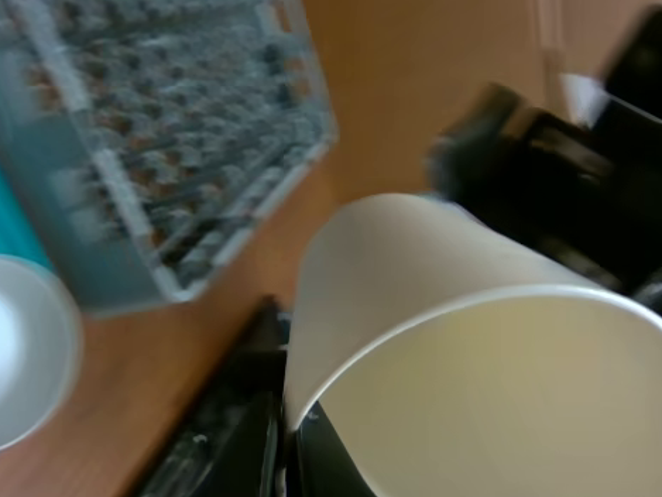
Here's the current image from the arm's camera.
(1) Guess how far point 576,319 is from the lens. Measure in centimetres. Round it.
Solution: 12 centimetres
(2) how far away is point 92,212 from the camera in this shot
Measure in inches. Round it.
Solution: 13 inches
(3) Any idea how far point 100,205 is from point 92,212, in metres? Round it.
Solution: 0.01 metres
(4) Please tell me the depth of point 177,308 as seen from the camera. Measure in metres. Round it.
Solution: 0.49 metres
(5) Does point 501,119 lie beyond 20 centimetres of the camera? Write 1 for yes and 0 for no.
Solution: 1
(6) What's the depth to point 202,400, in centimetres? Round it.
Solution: 49 centimetres
